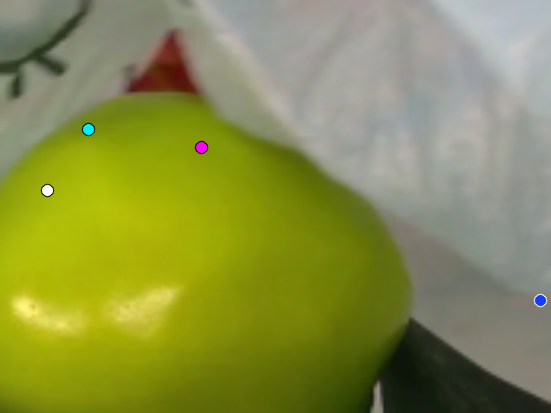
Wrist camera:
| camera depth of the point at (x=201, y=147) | 0.117 m |
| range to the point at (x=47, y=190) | 0.112 m |
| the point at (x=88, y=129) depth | 0.120 m |
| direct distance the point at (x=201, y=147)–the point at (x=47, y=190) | 0.025 m |
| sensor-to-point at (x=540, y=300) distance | 0.205 m |
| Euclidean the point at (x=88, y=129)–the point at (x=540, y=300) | 0.139 m |
